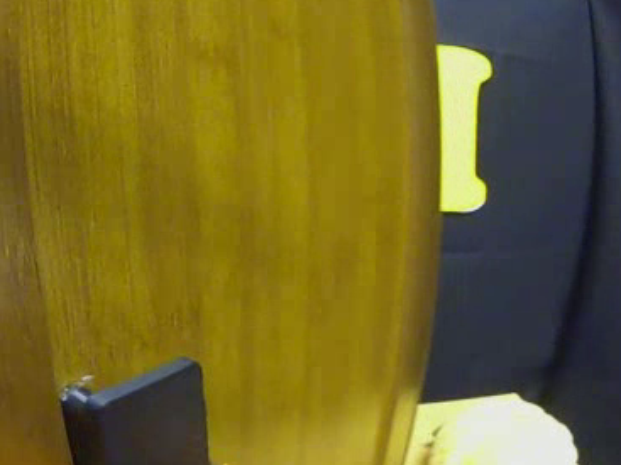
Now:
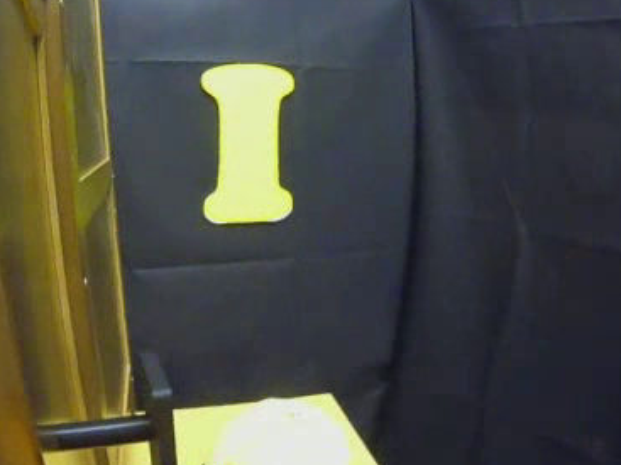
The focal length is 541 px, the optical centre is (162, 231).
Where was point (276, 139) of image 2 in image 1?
[476, 126]
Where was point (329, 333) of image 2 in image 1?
[501, 330]
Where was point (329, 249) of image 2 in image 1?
[514, 243]
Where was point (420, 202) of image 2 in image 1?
[597, 199]
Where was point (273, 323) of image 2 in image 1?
[452, 320]
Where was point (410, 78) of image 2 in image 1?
[590, 72]
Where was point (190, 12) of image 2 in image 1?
out of view
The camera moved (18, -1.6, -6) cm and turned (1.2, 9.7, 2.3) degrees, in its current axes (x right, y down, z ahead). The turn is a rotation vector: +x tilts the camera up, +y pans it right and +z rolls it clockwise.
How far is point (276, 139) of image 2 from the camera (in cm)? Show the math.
In image 1: (476, 126)
Lens distortion: too large to triangulate
Depth ≈ 98.3 cm
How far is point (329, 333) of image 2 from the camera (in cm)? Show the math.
In image 1: (501, 330)
Lens distortion: too large to triangulate
Depth ≈ 109.7 cm
